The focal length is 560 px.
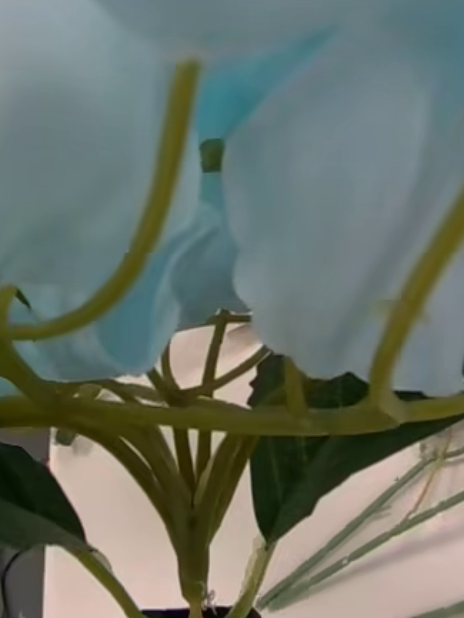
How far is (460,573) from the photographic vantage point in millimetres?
357

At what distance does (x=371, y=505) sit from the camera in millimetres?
416

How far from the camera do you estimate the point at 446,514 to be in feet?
1.286

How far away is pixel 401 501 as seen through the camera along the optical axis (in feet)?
1.348

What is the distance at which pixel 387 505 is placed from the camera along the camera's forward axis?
412mm

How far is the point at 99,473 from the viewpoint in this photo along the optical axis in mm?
547

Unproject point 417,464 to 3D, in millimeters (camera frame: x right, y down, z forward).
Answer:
(141, 119, 433)

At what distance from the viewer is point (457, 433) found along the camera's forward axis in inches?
17.45

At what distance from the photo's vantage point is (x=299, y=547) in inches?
16.04

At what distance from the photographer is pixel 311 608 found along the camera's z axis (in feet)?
1.208
